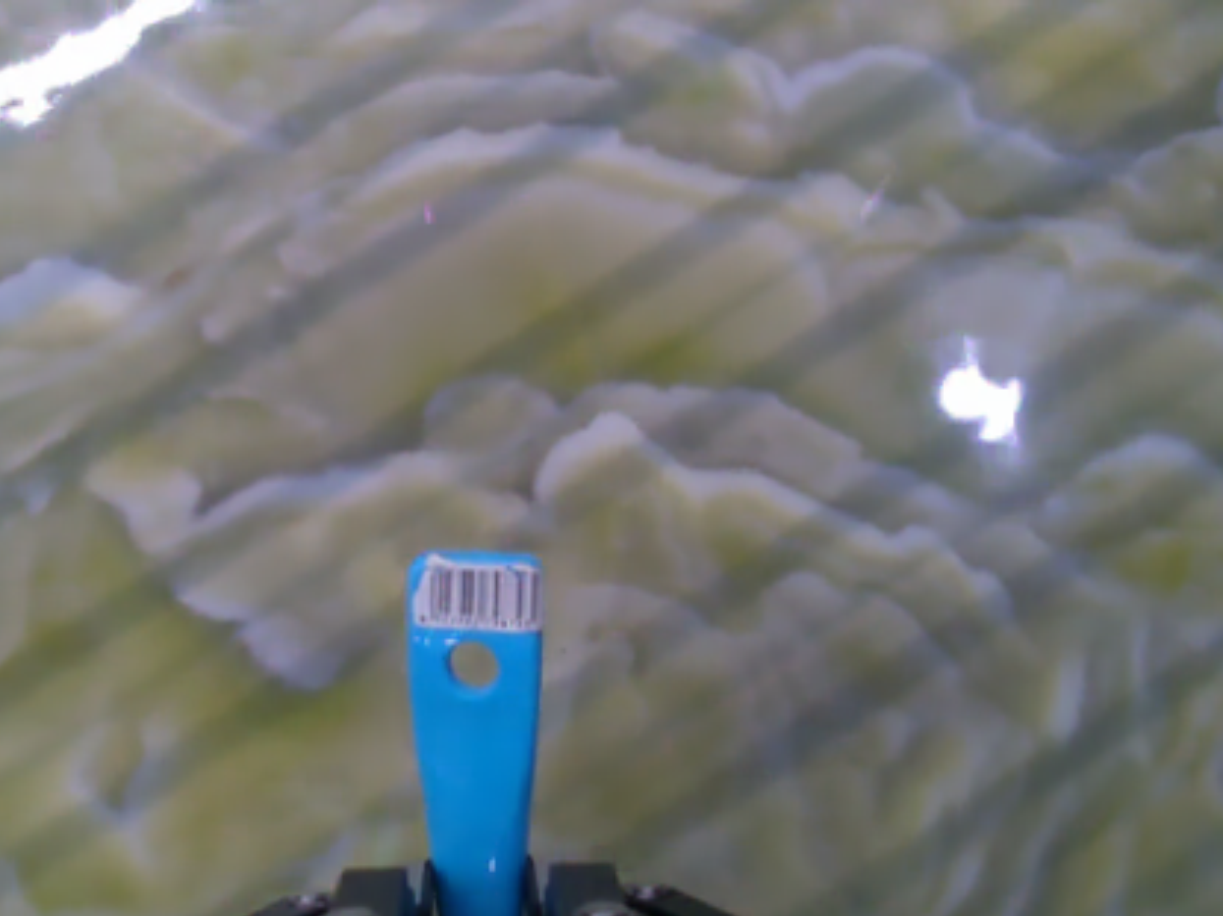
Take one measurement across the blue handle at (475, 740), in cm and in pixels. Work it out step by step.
True size: about 1.4 cm
Edge pixels: (416, 740), (534, 740)
Size in the image = 534 - 416 = 118 px
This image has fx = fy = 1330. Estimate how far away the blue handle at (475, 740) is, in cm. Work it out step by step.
Depth = focal length * true size / size in the image = 1330 * 1.4 / 118 = 15.8 cm
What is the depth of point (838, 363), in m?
0.34
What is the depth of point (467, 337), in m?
0.34
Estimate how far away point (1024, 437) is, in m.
0.34
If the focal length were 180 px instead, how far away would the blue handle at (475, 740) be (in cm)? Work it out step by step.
Depth = focal length * true size / size in the image = 180 * 1.4 / 118 = 2.1 cm
